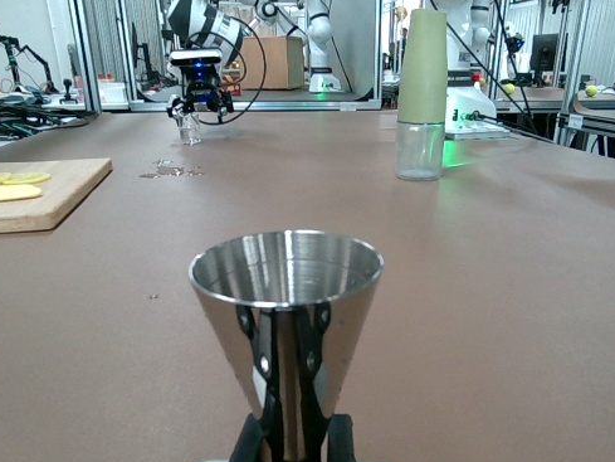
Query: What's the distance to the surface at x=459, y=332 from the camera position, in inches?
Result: 12.1
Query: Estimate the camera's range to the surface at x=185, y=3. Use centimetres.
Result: 109.8
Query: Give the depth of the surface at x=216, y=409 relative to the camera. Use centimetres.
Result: 24.0
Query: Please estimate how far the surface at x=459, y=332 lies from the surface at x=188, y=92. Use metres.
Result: 0.915
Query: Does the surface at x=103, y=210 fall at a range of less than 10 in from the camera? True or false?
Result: False.
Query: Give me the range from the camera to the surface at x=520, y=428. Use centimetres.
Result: 22.0
